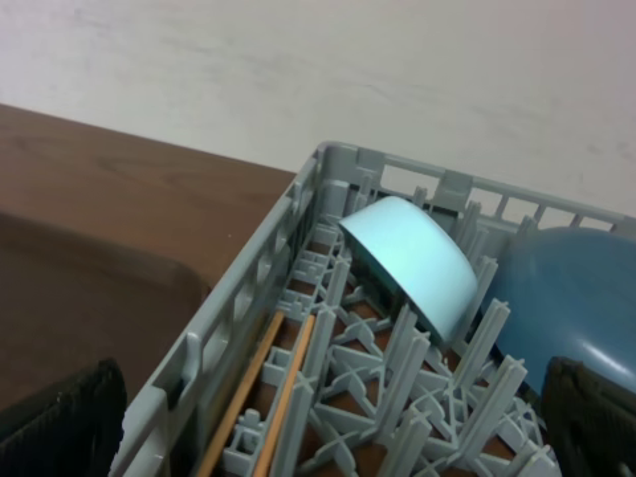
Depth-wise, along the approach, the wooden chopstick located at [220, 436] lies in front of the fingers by 10 centimetres.
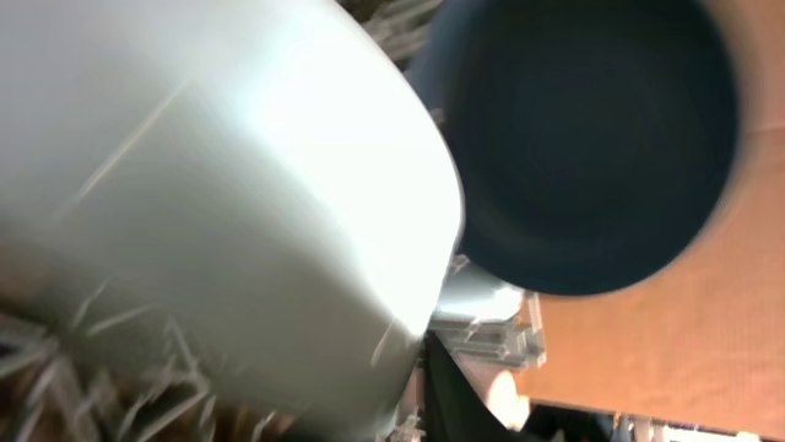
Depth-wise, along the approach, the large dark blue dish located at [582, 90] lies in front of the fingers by 18 centimetres.
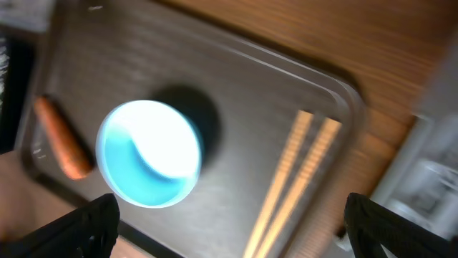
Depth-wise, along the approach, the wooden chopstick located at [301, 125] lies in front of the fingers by 17 centimetres.
